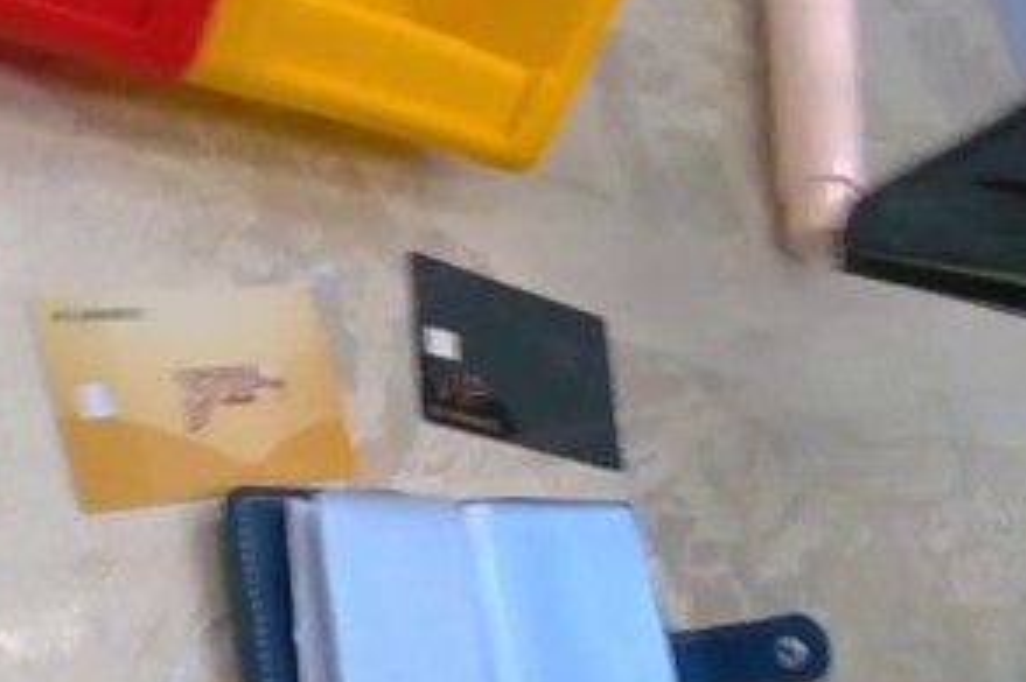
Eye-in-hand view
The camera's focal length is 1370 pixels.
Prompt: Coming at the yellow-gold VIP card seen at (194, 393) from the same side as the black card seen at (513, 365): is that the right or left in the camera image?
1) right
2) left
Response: 1

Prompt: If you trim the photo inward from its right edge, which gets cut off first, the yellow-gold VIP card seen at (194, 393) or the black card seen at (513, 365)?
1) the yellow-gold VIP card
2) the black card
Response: 2

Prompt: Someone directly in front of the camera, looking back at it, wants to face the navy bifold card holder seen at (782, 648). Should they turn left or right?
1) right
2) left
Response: 2

